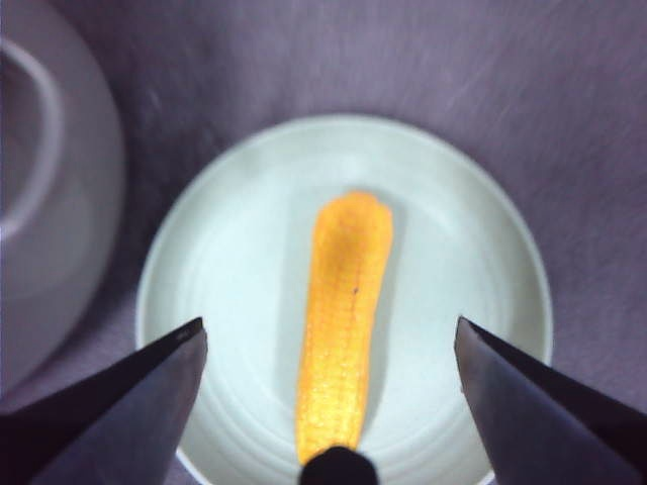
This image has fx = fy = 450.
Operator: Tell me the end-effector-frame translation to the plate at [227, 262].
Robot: left by 5.7 cm, down by 3.0 cm, forward by 11.6 cm
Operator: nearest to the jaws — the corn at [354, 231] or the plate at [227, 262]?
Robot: the corn
